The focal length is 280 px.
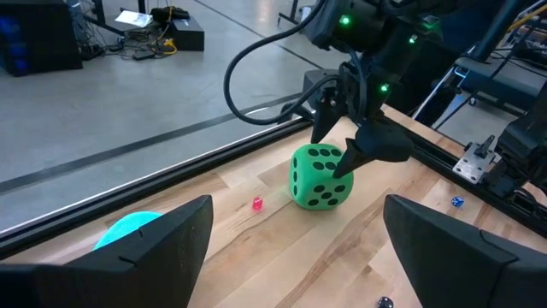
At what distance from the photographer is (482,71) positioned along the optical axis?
0.798m

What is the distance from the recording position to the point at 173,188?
1.381ft

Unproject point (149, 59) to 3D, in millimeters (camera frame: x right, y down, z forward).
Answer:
(-1212, -926, 2627)

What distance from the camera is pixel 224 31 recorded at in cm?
361.6

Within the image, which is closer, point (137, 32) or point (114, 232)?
point (114, 232)

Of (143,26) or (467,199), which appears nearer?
(467,199)

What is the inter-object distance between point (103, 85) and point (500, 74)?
7.928 ft

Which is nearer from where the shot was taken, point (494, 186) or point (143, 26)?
point (494, 186)

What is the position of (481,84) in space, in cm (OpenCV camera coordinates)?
(60.4, -21.2, 80.5)

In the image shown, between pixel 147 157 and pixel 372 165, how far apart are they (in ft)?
4.692

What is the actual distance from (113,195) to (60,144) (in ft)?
5.207

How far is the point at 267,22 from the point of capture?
4.290m

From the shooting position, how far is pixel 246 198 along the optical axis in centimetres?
43.4

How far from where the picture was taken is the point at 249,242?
37.6 centimetres

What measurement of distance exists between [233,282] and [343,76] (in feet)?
0.915

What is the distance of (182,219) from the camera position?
80 millimetres

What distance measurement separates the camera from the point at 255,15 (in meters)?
4.456

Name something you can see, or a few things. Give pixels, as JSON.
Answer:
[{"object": "teal die", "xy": [128, 229]}]
